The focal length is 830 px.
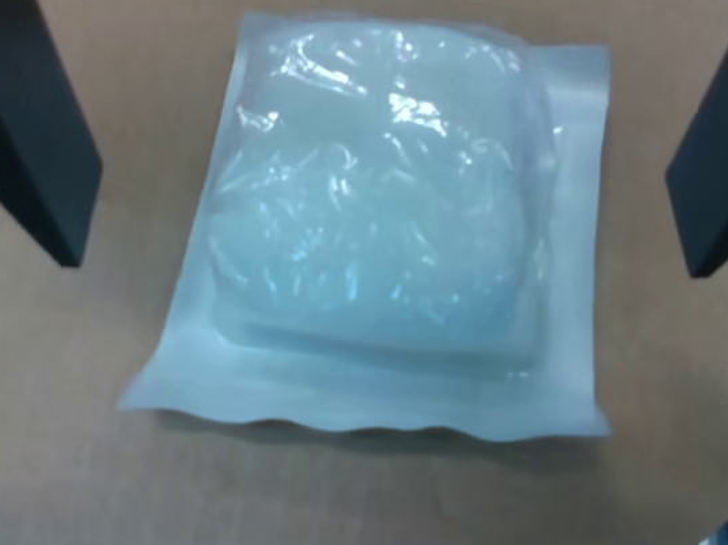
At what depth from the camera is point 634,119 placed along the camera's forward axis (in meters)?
0.162

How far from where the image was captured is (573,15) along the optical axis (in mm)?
172

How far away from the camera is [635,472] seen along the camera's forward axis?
13.7cm

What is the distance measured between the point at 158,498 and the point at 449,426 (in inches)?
1.90

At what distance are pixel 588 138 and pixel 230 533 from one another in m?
0.093

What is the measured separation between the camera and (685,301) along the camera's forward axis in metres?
0.148

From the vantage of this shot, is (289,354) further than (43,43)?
Yes

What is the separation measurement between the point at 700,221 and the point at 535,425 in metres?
0.042

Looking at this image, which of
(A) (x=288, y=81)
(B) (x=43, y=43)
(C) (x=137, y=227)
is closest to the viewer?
(B) (x=43, y=43)

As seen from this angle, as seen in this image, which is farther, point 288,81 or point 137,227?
point 137,227

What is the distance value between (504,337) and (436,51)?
46 mm

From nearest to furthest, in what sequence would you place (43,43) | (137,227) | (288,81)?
1. (43,43)
2. (288,81)
3. (137,227)

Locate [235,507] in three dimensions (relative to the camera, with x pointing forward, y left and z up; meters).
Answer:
(0.134, 0.020, -0.038)

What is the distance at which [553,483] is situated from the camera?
136mm

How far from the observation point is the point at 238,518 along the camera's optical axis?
0.133 metres

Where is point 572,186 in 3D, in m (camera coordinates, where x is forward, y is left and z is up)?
(0.148, -0.037, 0.015)

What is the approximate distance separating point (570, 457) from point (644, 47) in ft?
0.278

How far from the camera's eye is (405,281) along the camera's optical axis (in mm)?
123

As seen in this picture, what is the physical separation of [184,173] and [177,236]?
0.52 inches

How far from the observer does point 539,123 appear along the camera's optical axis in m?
0.140

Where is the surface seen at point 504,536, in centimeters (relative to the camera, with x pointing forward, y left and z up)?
(13.3, -2.2, -4.2)

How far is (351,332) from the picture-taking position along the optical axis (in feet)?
0.416
